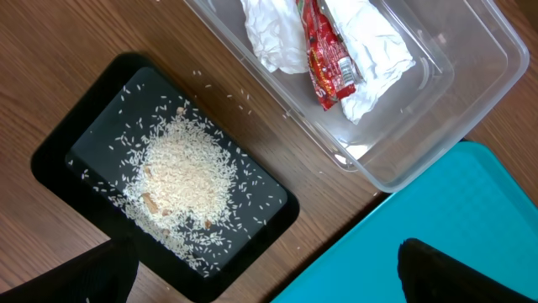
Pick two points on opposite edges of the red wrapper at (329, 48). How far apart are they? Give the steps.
Real size ≈ 4.3 cm
Endpoints: (308, 56), (344, 44)
Size in pixels = √((344 − 308)² + (56 − 44)²) = 38 px
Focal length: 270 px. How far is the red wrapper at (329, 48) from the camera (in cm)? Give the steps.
Depth = focal length × real size ÷ size in pixels = 270 × 4.3 ÷ 38 = 30.6 cm
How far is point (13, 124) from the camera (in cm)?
33.3
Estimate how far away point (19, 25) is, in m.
0.318
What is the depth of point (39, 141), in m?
0.338
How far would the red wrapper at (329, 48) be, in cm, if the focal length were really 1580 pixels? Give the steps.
Depth = focal length × real size ÷ size in pixels = 1580 × 4.3 ÷ 38 = 178.8 cm
